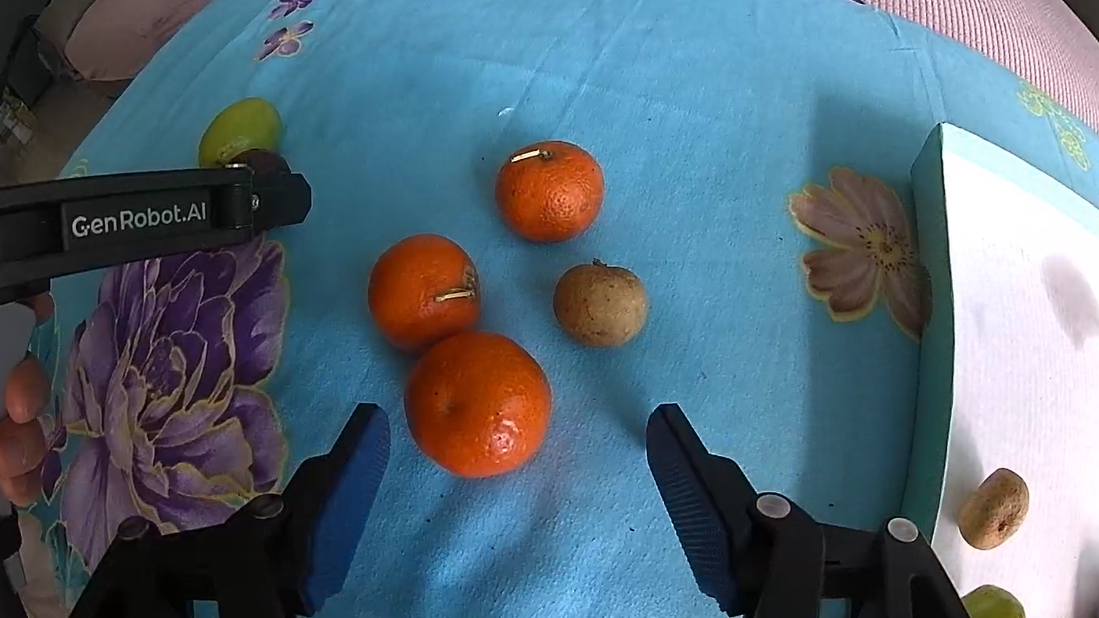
Query: Working up from the photo's lower edge, would the tangerine seen at (475,398) be met sooner than the green fruit seen at (249,123)?
Result: yes
Query: Does the left half of the photo contain more or less of the green fruit seen at (249,123) than the right half?
Result: more
Query: Would moving the gripper leftward in the image take it from the green fruit seen at (249,123) toward the brown round fruit seen at (601,303)?
Result: no
